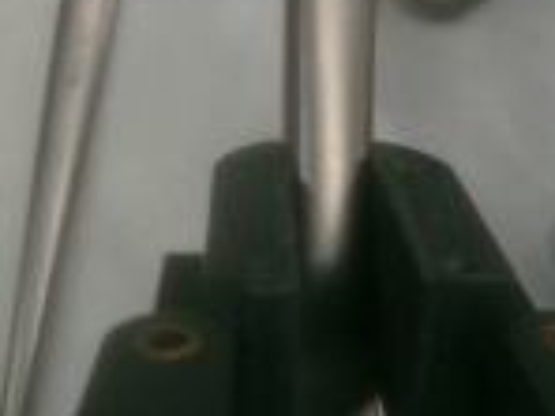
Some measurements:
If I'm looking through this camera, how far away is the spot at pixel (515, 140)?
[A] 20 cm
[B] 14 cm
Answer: [A]
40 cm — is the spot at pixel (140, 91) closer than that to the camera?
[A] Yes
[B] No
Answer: [A]
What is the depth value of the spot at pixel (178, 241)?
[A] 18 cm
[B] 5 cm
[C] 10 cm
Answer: [A]
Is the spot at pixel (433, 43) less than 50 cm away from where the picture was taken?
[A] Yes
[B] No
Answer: [A]
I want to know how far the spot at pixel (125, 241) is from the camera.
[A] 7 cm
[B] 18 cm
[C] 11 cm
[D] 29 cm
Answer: [B]
